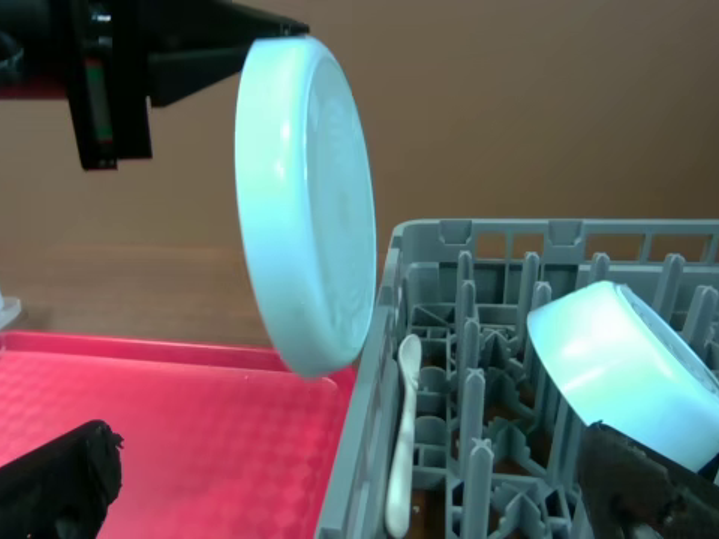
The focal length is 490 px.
Estimate depth: the point at (599, 485). I need it in inches. Roughly is fine. Answer in JSON. Answer: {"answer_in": 3}
Could you check if the plate at (307, 210) is closer to the camera than 3 in? Answer in JSON. Answer: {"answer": false}
Does the point at (231, 190) fall at a range of less than 60 in from the camera? Answer in JSON. Answer: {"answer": true}
Report the point-to-point distance between the plate at (307, 210) and the point at (348, 325). I need it in inches. Roughly is fine. Answer in JSON. Answer: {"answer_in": 3}
